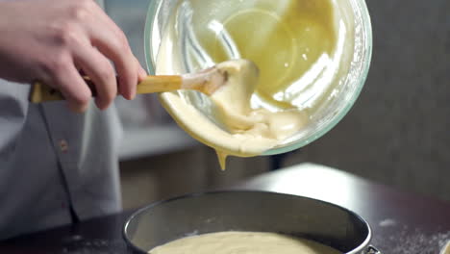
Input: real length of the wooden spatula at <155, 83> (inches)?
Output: About 9.8 in
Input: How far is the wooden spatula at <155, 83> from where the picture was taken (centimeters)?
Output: About 88.8 cm
